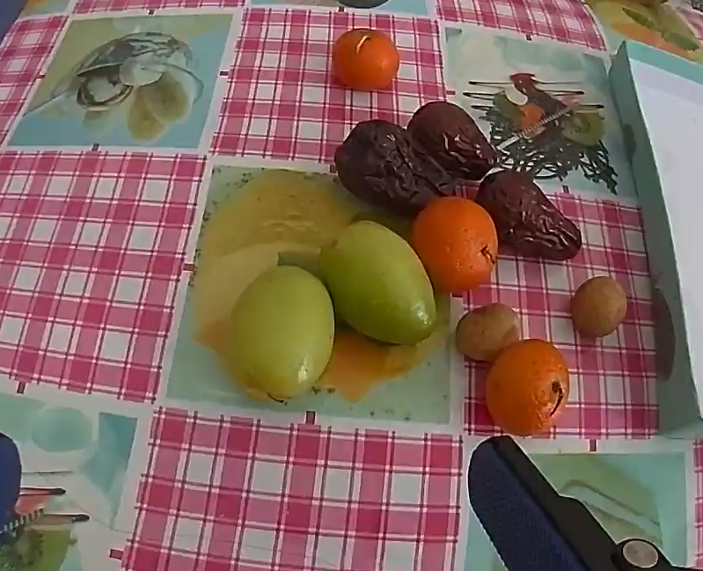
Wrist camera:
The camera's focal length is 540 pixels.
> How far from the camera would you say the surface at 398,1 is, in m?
Roughly 0.309 meters
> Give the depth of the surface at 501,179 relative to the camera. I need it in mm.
Roughly 220 millimeters
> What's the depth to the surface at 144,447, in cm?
Roughly 18.6 centimeters
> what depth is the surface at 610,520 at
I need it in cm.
Roughly 19.0 centimeters
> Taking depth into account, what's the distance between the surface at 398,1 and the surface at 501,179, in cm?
Roughly 16.4 centimeters
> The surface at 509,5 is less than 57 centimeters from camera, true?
Yes
